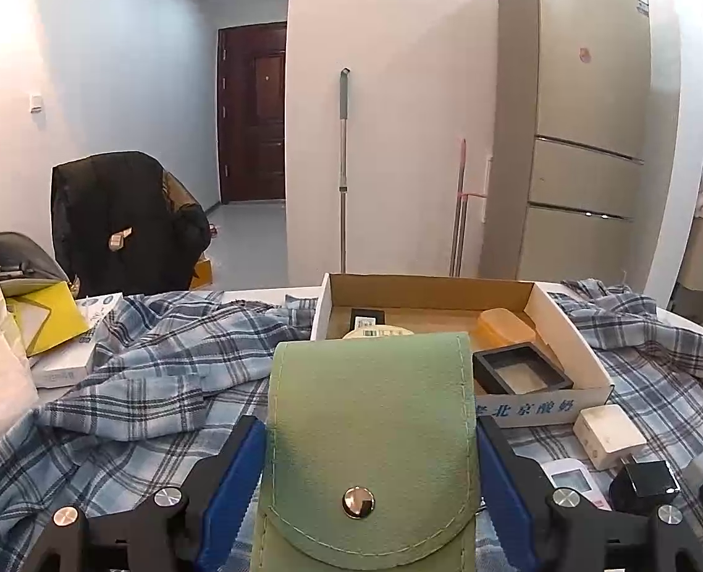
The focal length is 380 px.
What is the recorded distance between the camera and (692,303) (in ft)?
6.123

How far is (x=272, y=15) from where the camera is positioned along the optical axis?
3.410 meters

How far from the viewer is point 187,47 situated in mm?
2878

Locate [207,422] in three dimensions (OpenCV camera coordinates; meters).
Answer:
(-0.111, 0.102, 0.262)

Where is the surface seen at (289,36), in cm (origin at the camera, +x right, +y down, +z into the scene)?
(-28.3, -111.9, 141.4)

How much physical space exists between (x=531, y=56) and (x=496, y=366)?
1301 mm

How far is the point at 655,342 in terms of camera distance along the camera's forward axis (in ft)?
1.055

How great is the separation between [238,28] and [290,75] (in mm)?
3038

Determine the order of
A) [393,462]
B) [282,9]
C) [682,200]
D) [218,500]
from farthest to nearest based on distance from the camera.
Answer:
[282,9]
[682,200]
[393,462]
[218,500]

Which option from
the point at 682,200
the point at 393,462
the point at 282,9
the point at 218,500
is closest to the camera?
the point at 218,500

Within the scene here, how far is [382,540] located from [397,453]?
2.7cm

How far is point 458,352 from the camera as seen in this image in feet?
0.386

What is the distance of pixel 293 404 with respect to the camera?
0.118 metres

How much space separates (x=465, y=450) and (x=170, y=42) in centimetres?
364.5

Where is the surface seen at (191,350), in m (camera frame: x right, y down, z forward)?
(-0.138, 0.054, 0.305)

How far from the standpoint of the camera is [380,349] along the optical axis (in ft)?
0.405

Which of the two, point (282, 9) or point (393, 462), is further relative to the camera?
point (282, 9)

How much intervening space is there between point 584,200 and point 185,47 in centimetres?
352.8

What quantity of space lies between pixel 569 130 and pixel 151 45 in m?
2.928

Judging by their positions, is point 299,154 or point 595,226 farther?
point 299,154

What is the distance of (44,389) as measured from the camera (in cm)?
26.8

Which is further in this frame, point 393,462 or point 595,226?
point 595,226

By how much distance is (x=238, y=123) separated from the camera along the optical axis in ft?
12.982
